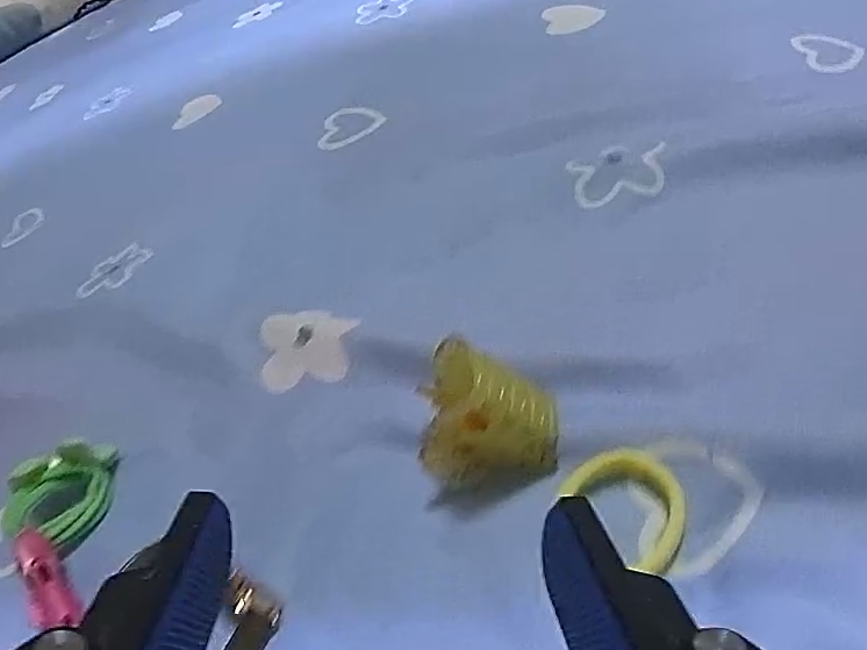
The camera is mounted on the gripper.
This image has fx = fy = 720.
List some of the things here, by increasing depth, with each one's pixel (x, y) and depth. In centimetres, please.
yellow ring bangle: [643, 469]; 18.0 cm
yellow hair claw clip: [489, 421]; 18.8 cm

